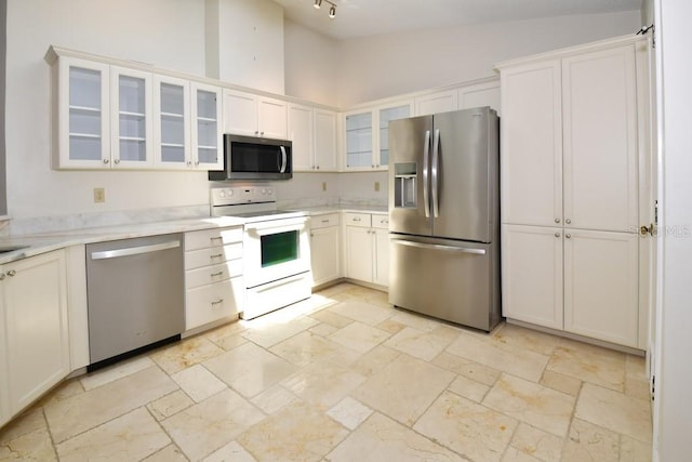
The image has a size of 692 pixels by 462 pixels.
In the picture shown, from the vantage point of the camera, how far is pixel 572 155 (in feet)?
8.73

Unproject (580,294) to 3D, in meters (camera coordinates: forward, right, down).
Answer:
(2.71, 1.76, 0.48)

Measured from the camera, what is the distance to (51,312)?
2.13m

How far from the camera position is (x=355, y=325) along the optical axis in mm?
3209

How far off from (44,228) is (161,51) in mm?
1786

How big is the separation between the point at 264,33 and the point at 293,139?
1.13 meters

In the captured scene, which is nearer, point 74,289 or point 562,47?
point 74,289

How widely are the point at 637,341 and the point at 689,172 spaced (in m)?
1.77

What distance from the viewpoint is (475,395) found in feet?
6.98

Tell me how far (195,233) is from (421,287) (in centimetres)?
201

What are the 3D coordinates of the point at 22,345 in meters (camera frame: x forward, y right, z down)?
(1.91, -1.71, 0.61)

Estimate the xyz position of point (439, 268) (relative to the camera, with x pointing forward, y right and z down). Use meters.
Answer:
(3.16, 0.82, 0.33)

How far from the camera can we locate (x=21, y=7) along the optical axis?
2.51 meters

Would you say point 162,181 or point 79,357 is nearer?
point 79,357

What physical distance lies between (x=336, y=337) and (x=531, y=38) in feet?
10.9

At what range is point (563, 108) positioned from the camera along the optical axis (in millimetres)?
2678

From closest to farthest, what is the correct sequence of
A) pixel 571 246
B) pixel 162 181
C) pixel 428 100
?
1. pixel 571 246
2. pixel 162 181
3. pixel 428 100

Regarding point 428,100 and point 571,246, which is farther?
point 428,100

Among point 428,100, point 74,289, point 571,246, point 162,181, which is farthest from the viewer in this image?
point 428,100

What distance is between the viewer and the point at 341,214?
14.0 feet

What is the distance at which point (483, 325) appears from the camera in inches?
116

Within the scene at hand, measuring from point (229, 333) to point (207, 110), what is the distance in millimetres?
1992

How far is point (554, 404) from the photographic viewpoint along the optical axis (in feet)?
6.69
